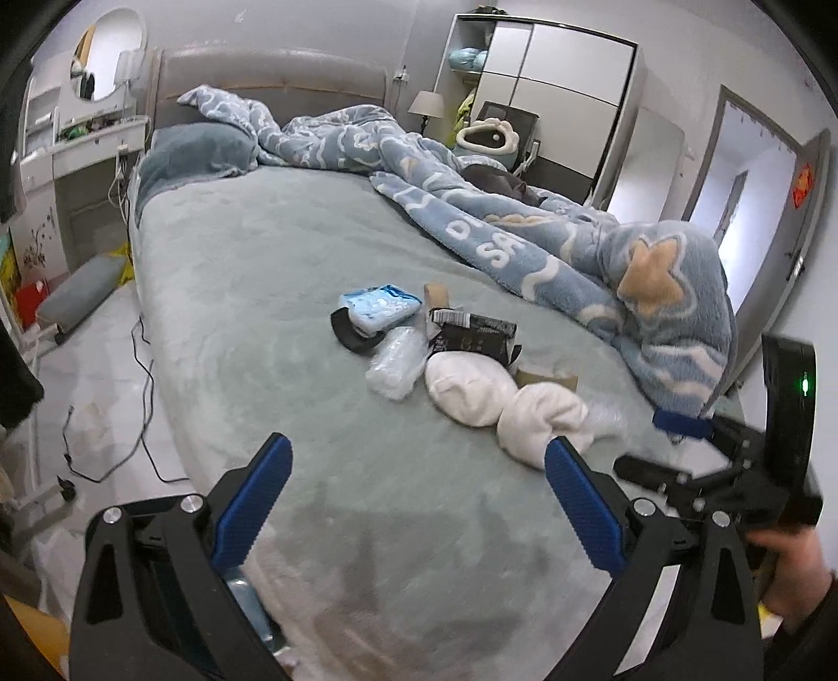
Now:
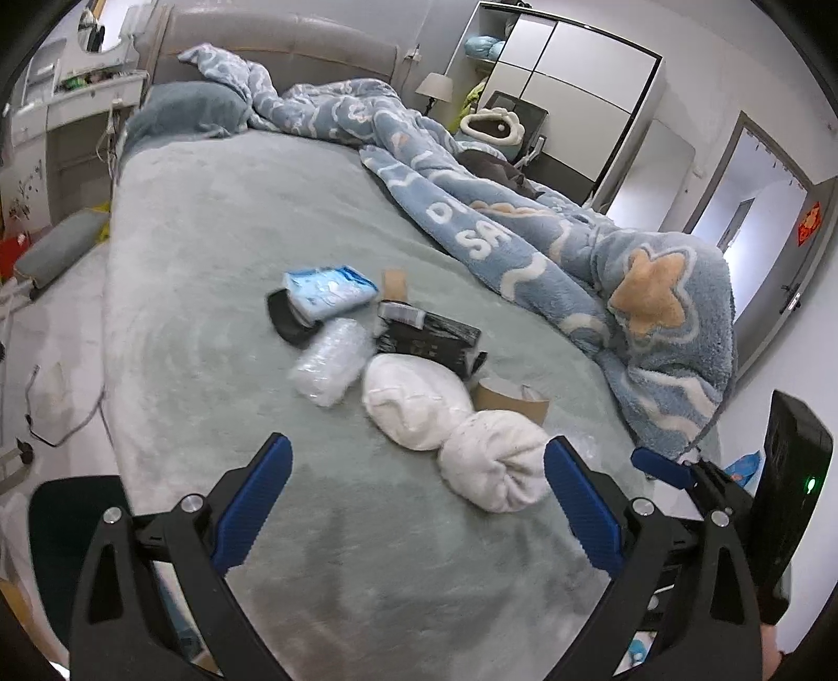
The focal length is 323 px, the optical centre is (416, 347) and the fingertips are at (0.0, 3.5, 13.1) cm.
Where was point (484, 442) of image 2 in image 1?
[533, 406]
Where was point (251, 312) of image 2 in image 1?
[315, 330]
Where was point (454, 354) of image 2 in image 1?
[497, 346]
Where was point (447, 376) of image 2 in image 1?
[494, 365]
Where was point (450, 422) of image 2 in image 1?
[502, 399]
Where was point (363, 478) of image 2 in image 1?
[436, 455]
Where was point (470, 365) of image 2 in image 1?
[510, 355]
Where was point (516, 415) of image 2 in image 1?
[554, 384]
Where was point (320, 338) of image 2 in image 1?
[386, 344]
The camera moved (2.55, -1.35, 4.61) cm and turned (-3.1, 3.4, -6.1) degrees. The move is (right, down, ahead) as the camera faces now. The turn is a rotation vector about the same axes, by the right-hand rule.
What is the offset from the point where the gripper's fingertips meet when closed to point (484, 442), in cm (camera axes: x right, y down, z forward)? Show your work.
In image 1: (533, 406)
Lens distortion: small
With the camera's turn undone = (533, 406) rotated by (3.1, -3.4, 6.1) degrees = (505, 398)
Shift in y = 398 - 442 = -44 px
Pixels from centre = 398 - 347 = 51 px
Depth = (focal length × move down - pixels from centre × move ahead) / shift = (323 × (-1.35) - 51 × 4.61) / (-44) = (-436.05 - 235.11) / (-44) = -671.16 / (-44) = 15.3 cm
Right of the camera ≈ 3.3 cm
Down from the camera ≈ 4.7 cm
Offset = (right, down, depth) - fingertips = (3.3, 4.7, 15.3) - (0.0, 3.5, 13.1) = (3.3, 1.2, 2.2) cm
Between the fingers? no
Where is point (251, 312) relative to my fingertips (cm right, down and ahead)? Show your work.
In image 1: (315, 330)
Lens distortion: too large to triangulate
Depth ≈ 23.6 cm
Right of the camera ≈ -13.4 cm
Down from the camera ≈ -2.8 cm
Offset = (right, down, depth) - fingertips = (-13.4, -2.8, 23.6) - (0.0, 3.5, 13.1) = (-13.4, -6.3, 10.5) cm
Between the fingers? no
